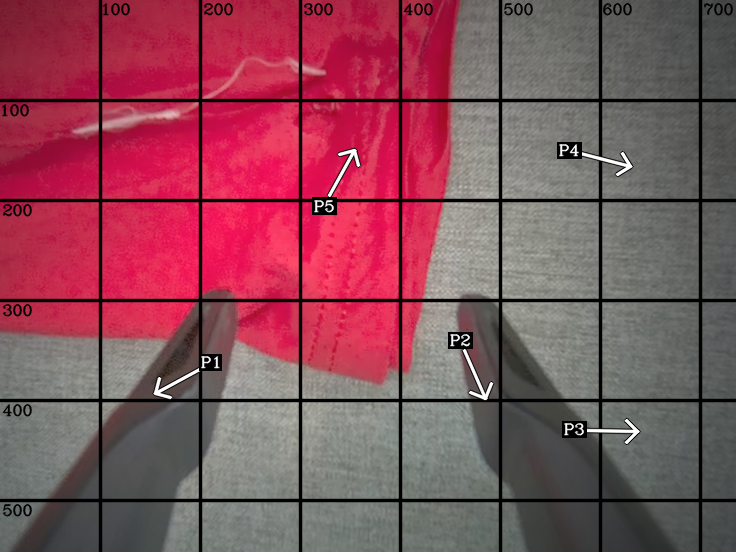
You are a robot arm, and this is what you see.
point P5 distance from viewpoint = 13.7 cm
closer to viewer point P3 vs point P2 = point P2
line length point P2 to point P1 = 5.0 cm
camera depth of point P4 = 14.0 cm
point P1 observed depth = 7.9 cm
